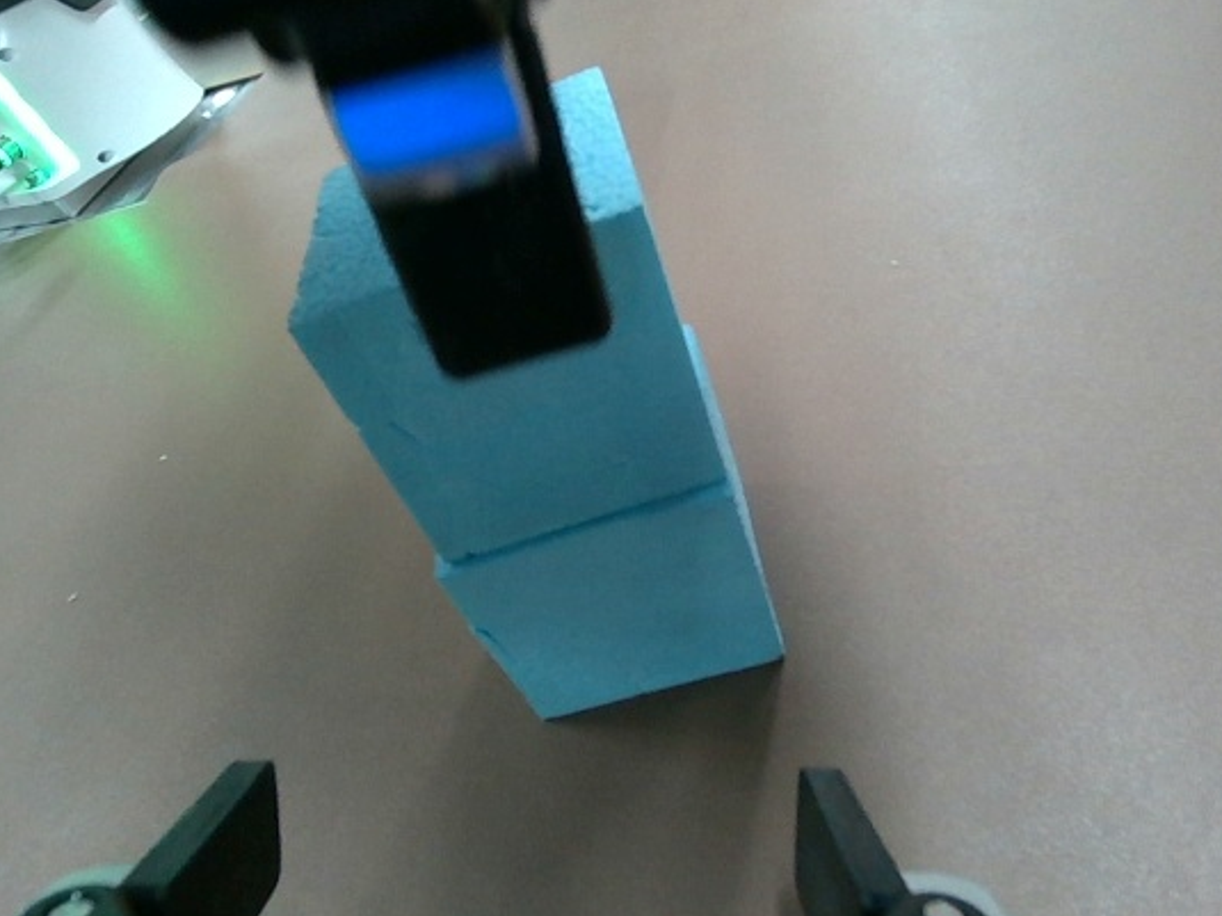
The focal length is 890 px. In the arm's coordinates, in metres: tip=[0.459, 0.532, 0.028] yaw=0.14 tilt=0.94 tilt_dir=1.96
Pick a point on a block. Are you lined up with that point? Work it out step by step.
Block: at (549, 444)
Where the gripper would land if lowered vertically: (608, 859)
Error right in the picture: about 0.017 m (measured parallel to the ground, though from here the point appears left of the landing spot)
Error up in the picture: about 0.038 m
Picture right, in the arm's axes = (cos(yaw), sin(yaw)) = (cos(0.14), sin(0.14)) = (0.990, 0.140)
Picture up, in the arm's axes = (-sin(yaw), cos(yaw)) = (-0.140, 0.990)
Move = error right * picture right + error up * picture up = 0.017 * (0.990, 0.140) + 0.038 * (-0.140, 0.990) = (0.012, 0.040) m
New position = tip + move = (0.459, 0.532) + (0.012, 0.040) = (0.471, 0.572) m
Distance to move = sqrt(0.012^2 + 0.040^2) = 0.042 m
Lined up (within 0.02 m)? 0.042 >= 0.02, so no
